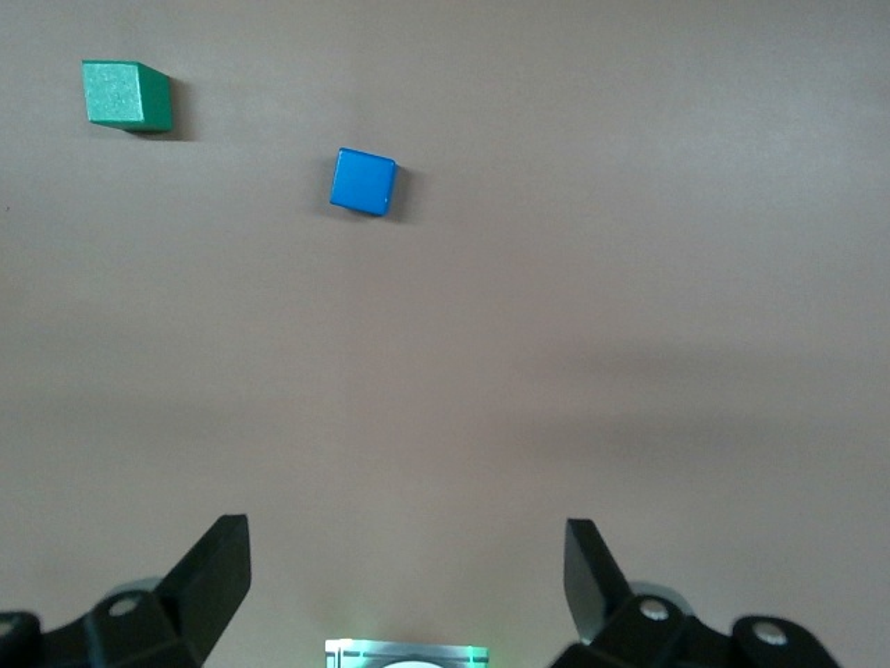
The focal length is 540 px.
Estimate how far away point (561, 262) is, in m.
0.541
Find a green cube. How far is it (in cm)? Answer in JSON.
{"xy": [128, 93], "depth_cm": 45.7}
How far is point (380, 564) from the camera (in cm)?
61.3
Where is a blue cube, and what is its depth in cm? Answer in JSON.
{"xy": [363, 174], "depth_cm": 47.5}
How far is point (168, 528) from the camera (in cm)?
60.0
